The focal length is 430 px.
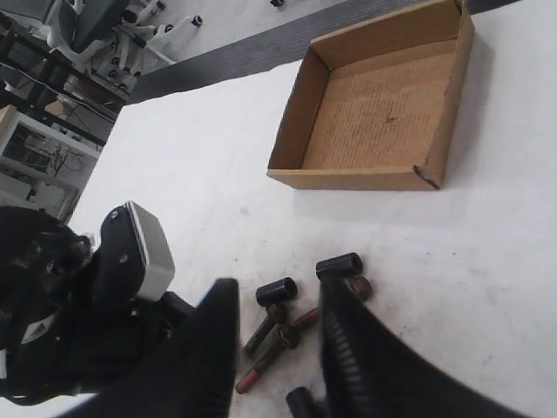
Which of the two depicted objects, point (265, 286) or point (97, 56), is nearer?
point (265, 286)

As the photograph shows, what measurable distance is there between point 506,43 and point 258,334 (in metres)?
0.308

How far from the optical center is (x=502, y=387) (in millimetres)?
243

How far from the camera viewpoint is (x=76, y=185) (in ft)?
9.464

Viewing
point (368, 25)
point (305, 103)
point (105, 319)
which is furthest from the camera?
point (305, 103)

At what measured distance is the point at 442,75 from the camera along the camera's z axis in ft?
1.178

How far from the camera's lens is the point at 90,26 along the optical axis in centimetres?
234.6

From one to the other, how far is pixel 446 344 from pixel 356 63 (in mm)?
280

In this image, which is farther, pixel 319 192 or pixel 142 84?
pixel 142 84

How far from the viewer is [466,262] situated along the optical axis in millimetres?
285

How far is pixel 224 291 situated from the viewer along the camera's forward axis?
0.105 metres

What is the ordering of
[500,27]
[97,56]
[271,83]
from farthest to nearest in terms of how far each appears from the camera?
[97,56] > [271,83] > [500,27]

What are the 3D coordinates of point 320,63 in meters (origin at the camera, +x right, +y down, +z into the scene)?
(0.044, -0.132, 0.449)

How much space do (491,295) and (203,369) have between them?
244 millimetres

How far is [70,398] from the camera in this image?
533 mm

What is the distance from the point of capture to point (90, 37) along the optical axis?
7.706 feet

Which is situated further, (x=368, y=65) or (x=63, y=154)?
(x=63, y=154)

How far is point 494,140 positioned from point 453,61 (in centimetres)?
6.4

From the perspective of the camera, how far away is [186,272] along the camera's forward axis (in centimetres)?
48.4

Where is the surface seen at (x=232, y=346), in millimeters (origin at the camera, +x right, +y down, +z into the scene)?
(-11, 38, 105)

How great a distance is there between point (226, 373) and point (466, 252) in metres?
0.234

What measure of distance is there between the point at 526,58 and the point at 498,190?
4.15 inches

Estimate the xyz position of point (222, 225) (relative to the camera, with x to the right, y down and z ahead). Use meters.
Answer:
(-0.063, 0.041, 0.476)
